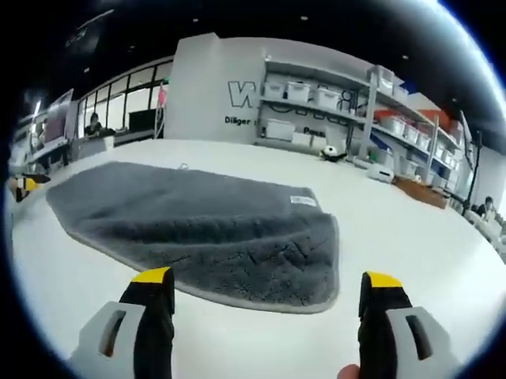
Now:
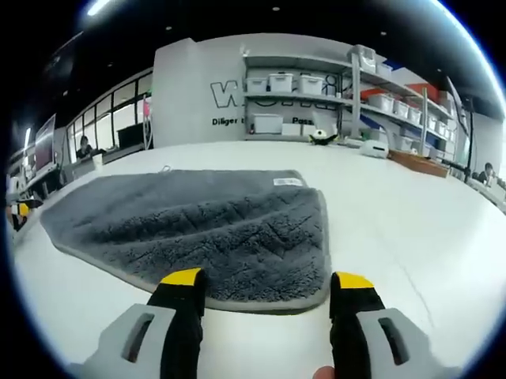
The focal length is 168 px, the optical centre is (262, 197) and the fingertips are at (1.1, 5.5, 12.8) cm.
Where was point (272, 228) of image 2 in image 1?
[297, 246]
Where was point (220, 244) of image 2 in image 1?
[253, 255]
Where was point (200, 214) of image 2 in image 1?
[232, 226]
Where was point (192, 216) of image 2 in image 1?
[224, 227]
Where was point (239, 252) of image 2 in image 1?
[269, 263]
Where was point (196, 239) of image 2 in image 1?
[231, 249]
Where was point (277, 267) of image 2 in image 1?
[299, 278]
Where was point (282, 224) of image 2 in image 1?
[305, 243]
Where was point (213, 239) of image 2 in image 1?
[247, 251]
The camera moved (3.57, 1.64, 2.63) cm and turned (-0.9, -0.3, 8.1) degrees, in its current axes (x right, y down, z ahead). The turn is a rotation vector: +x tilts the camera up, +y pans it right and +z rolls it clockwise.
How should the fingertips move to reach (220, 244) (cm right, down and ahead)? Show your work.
Same point in image 1: (253, 255)
Lens distortion: small
Without the rotation = (253, 255) rotated by (0.9, 0.3, -8.1) degrees = (262, 253)
Parallax in x = 262 - 220 = 42 px
Pixels from centre = 262 - 262 = 0 px
Depth = (focal length * move right - pixels from centre * move ahead) / parallax = (168 * 3.57 - 0 * 2.63) / 42 = (599.76 - 0) / 42 = 599.76 / 42 = 14.3 cm
Right of the camera ≈ -3.8 cm
Down from the camera ≈ 4.2 cm
Offset = (right, down, depth) - fingertips = (-3.8, 4.2, 14.3) - (1.1, 5.5, 12.8) = (-4.9, -1.3, 1.5) cm
Between the fingers? no
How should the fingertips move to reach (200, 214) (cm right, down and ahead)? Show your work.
Same point in image 1: (232, 226)
Lens distortion: too large to triangulate
Depth by eye ≈ 16.7 cm
Right of the camera ≈ -6.5 cm
Down from the camera ≈ 1.7 cm
Offset = (right, down, depth) - fingertips = (-6.5, 1.7, 16.7) - (1.1, 5.5, 12.8) = (-7.6, -3.8, 3.9) cm
Between the fingers? no
